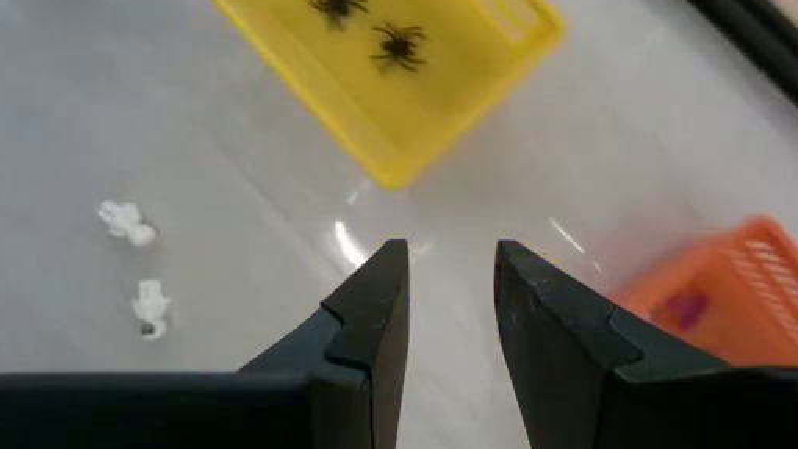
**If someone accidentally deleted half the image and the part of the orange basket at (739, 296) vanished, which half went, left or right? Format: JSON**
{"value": "right"}

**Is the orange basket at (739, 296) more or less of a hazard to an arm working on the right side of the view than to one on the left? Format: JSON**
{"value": "more"}

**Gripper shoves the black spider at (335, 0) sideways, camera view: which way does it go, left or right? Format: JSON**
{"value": "left"}

